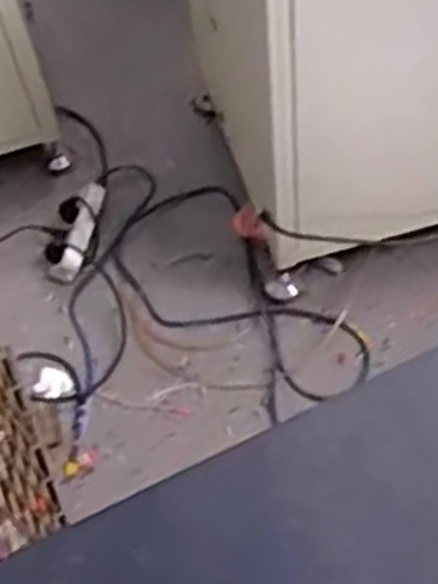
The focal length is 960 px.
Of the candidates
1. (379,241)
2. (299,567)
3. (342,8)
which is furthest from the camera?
(379,241)

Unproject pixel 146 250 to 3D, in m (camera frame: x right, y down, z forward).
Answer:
(-0.126, -0.074, 1.681)

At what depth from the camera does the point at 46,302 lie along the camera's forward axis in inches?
64.06

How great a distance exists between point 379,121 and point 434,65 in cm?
10.9

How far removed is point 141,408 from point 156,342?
0.359ft

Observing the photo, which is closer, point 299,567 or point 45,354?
point 299,567

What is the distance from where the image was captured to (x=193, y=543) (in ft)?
1.743

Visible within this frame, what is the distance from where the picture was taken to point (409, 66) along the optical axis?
1.218m

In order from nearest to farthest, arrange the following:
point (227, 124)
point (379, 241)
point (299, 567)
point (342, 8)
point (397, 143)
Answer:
1. point (299, 567)
2. point (342, 8)
3. point (397, 143)
4. point (379, 241)
5. point (227, 124)

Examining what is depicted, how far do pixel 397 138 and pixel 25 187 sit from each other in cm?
77.9

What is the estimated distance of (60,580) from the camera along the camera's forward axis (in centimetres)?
51.9

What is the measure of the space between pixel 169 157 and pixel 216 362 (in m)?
0.513

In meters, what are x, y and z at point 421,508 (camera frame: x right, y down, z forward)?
(0.111, 0.118, 0.532)

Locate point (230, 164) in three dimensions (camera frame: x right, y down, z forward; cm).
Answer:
(2.1, -23.4, 174.5)

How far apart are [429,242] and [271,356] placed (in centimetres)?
31.9

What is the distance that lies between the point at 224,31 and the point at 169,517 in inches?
44.87

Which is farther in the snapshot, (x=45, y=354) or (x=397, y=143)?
(x=45, y=354)

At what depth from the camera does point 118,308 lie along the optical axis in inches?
64.12

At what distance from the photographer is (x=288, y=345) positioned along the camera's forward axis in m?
1.532

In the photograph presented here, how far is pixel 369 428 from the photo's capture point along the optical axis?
0.553 m

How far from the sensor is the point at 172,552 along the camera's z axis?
52.9 cm

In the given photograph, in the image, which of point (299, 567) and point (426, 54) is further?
point (426, 54)

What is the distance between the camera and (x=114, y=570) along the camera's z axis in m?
0.523
